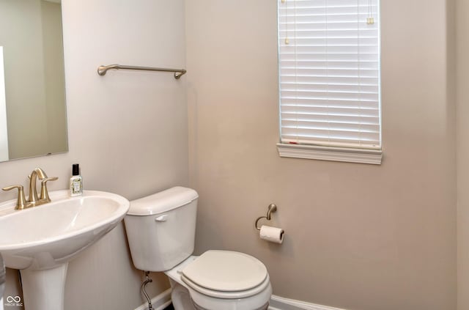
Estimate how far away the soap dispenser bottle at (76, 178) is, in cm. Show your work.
Opposite edges: (75, 163), (76, 196)
Real size ~ 14.7 cm
Apparent size = sqrt((76 - 75)**2 + (196 - 163)**2) = 33 px
Focal length ~ 400 px
Depth = focal length * real size / apparent size = 400 * 14.7 / 33 = 178.2 cm
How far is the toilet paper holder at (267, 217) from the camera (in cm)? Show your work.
Opposite edges: (276, 205), (255, 228)
Real size ~ 18.1 cm
Apparent size = sqrt((276 - 255)**2 + (228 - 205)**2) = 31 px
Depth = focal length * real size / apparent size = 400 * 18.1 / 31 = 233.5 cm
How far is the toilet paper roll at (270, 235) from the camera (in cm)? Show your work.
Opposite edges: (259, 231), (283, 236)
Real size ~ 13.7 cm
Apparent size = sqrt((283 - 259)**2 + (236 - 231)**2) = 25 px
Depth = focal length * real size / apparent size = 400 * 13.7 / 25 = 219.2 cm
